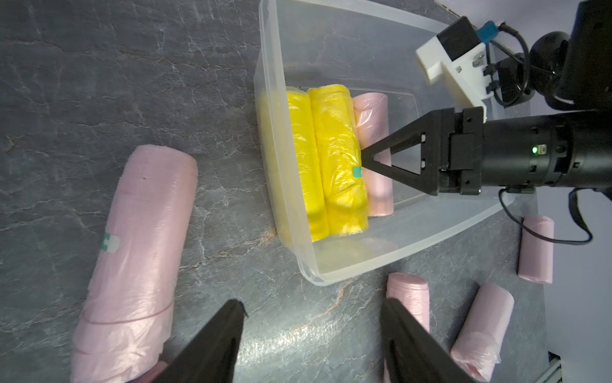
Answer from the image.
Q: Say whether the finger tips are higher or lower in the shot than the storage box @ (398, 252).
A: lower
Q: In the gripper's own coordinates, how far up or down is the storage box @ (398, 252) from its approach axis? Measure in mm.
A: down 37
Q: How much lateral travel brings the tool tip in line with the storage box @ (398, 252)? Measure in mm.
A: right 76
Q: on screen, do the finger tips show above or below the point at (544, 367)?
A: above
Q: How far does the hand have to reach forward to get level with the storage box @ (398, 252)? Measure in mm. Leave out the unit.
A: 75
